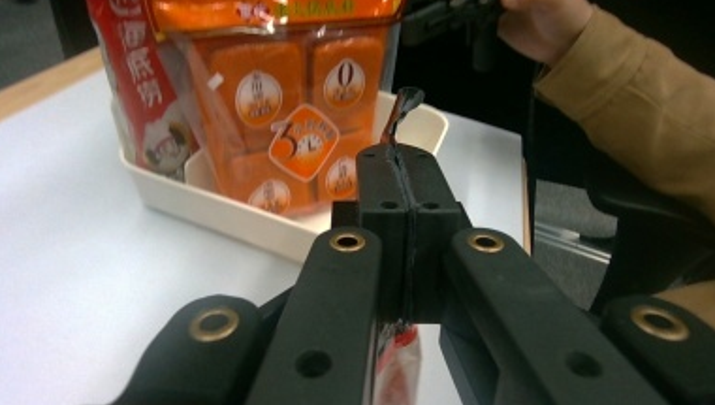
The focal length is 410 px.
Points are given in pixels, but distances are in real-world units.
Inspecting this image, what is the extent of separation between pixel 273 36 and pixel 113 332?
21.4 cm

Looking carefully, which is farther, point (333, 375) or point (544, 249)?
point (544, 249)

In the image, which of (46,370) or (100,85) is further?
(100,85)

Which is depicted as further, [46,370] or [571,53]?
[571,53]

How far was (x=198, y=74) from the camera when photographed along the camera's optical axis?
249 millimetres

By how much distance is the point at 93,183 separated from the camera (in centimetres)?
35.3

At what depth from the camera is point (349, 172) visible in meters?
0.35

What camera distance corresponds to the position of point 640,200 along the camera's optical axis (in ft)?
1.39

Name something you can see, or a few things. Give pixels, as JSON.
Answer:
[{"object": "sachet", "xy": [399, 113]}]

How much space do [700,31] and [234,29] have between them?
1031 millimetres

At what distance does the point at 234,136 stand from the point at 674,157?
41.5cm

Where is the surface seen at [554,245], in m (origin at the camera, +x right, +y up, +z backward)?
(0.682, -0.150, -1.401)

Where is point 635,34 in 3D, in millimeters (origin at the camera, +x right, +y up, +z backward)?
(266, 161, -382)

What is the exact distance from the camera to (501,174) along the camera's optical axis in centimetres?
45.5

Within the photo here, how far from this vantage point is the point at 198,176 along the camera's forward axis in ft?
1.01

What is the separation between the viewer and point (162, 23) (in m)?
0.23

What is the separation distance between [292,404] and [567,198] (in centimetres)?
177.2

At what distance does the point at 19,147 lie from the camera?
1.220 feet
